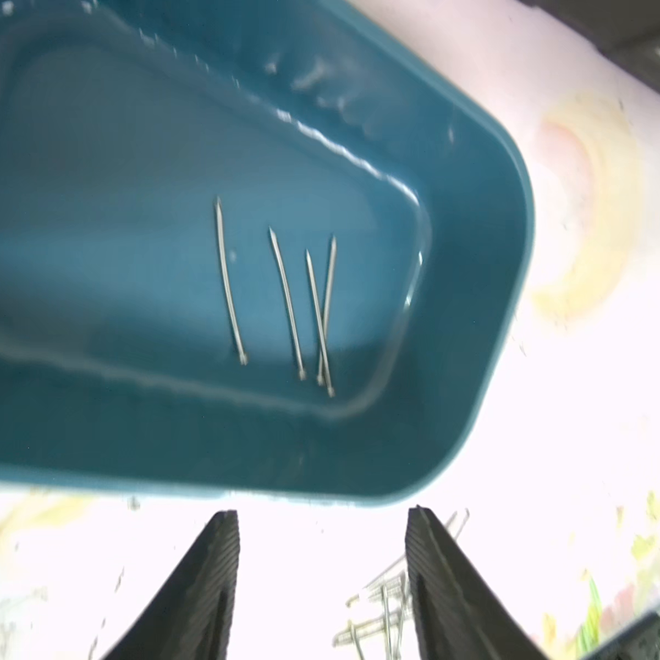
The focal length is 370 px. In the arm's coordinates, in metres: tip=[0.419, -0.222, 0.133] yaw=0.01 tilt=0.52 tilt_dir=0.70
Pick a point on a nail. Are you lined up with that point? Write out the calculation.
Nail: pixel (302, 374)
Where the gripper would land: (240, 397)
Gap right in the picture: about 0.035 m
Gap up in the picture: about 0.007 m
Picture right, in the arm's axes = (cos(yaw), sin(yaw)) = (cos(0.01), sin(0.01)) = (1.000, 0.010)
Picture up, in the arm's axes = (-sin(yaw), cos(yaw)) = (-0.010, 1.000)
Move = gap right * picture right + gap up * picture up = 0.035 * (1.000, 0.010) + 0.007 * (-0.010, 1.000) = (0.035, 0.007) m
New position = tip + move = (0.419, -0.222) + (0.035, 0.007) = (0.454, -0.215) m
Length of the move = sqrt(0.035^2 + 0.007^2) = 0.036 m
Lined up (within 0.02 m)? 0.036 >= 0.02, so no
